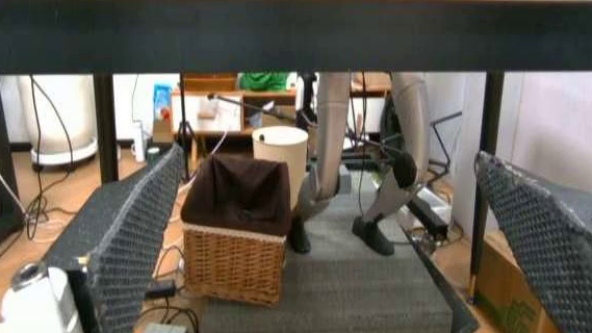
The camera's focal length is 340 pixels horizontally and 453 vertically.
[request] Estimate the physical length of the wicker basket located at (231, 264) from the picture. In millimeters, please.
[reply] 285
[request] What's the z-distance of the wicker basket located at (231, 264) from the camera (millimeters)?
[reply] 1008
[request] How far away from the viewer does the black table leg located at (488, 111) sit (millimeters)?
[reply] 1023
